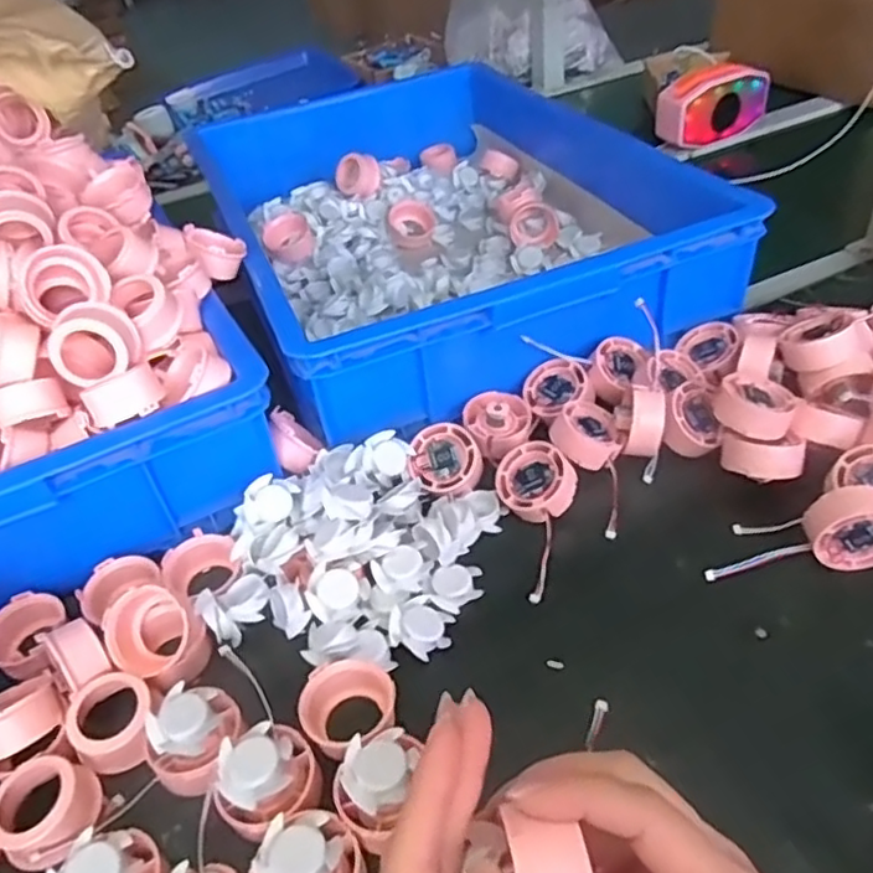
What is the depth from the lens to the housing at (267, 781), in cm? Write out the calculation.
Edges: (215, 806), (311, 747)
Real span parallel to the image plane ≈ 6.1 cm
Span in the image = √((311 - 215)² + (806 - 747)²) = 113 px
Focal length ≈ 750 px
Distance = focal length · real span / span in the image = 750 · 6.1 / 113 = 40.5 cm
